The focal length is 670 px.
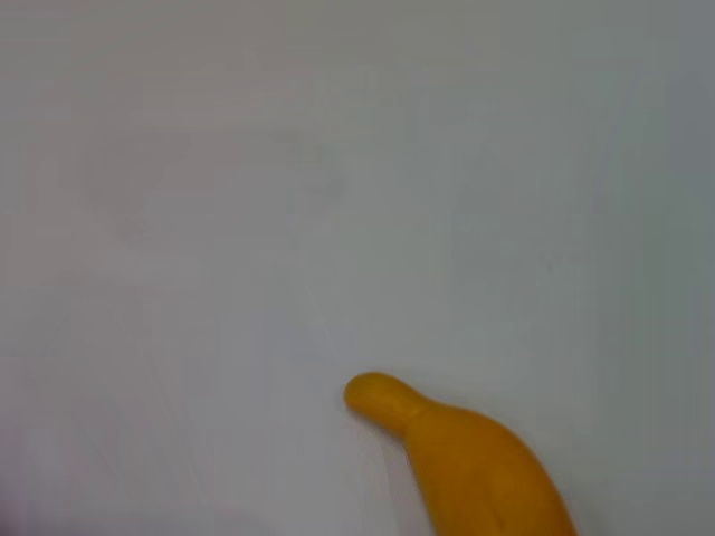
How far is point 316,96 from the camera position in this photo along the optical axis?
325 mm

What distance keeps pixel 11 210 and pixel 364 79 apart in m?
0.171

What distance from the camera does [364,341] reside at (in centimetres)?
25.8

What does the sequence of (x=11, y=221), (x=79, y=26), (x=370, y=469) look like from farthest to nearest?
(x=79, y=26), (x=11, y=221), (x=370, y=469)

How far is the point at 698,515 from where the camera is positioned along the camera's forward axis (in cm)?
22.2

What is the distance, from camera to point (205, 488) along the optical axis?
0.234 m

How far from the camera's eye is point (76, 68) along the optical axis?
0.343 metres

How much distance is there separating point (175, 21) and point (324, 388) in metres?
0.221

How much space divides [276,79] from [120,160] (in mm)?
84

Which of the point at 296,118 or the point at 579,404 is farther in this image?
the point at 296,118

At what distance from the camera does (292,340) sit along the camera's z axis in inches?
10.24

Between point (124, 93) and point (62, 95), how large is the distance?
0.102ft

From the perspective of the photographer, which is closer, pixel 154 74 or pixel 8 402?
pixel 8 402

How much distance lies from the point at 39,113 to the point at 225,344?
0.161 m

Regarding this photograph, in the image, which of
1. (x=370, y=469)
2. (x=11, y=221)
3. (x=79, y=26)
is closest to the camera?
(x=370, y=469)

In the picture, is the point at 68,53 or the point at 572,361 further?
the point at 68,53

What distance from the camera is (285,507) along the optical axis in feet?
0.753

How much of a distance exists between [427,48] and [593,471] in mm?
213

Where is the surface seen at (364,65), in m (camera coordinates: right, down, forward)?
(0.000, -0.101, 0.335)

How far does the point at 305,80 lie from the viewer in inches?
13.06

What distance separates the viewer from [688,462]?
23.0 centimetres

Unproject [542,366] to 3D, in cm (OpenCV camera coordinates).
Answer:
(6.5, 3.6, 24.9)

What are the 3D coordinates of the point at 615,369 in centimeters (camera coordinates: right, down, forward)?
(9.1, 3.6, 24.8)
